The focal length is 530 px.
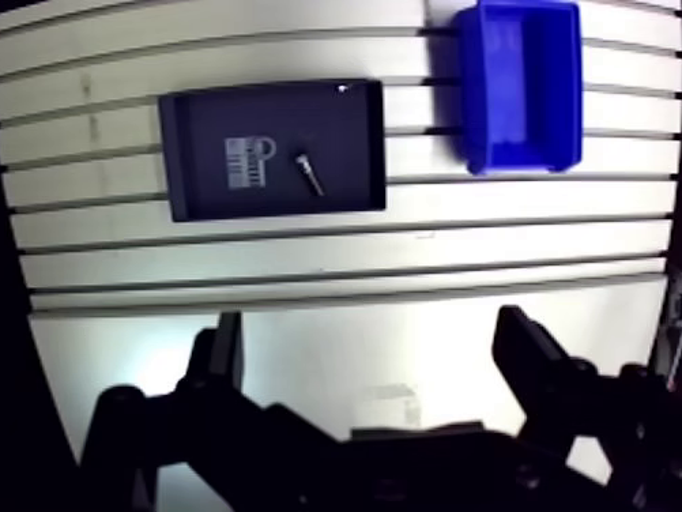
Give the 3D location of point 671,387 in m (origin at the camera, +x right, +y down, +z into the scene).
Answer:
(0.480, 0.183, 0.624)

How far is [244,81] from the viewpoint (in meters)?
0.478

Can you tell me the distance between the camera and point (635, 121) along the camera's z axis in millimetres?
521

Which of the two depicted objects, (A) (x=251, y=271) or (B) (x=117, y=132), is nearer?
(B) (x=117, y=132)

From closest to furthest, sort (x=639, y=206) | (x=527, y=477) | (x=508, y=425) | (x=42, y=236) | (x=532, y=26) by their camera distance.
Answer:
(x=527, y=477) < (x=532, y=26) < (x=42, y=236) < (x=639, y=206) < (x=508, y=425)

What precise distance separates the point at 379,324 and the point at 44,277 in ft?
1.266

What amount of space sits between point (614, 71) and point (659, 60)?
72mm

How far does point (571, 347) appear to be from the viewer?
606 millimetres

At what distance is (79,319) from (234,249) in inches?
7.90

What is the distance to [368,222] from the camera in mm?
541

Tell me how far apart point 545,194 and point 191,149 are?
1.237 feet

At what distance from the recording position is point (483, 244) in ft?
1.830

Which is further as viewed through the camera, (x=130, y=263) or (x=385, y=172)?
(x=130, y=263)

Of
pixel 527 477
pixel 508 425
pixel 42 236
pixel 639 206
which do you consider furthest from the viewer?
pixel 508 425

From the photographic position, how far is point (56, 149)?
1.581 feet

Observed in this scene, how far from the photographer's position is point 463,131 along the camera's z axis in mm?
515

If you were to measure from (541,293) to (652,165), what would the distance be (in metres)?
0.211

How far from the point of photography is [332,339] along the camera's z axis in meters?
0.573

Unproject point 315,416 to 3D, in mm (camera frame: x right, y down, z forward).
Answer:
(-29, 192, 608)

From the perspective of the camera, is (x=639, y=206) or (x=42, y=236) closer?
(x=42, y=236)

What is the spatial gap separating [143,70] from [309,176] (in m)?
0.197

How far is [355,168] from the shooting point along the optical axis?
0.511 m

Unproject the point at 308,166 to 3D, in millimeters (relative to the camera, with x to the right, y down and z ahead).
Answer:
(-31, -85, 494)
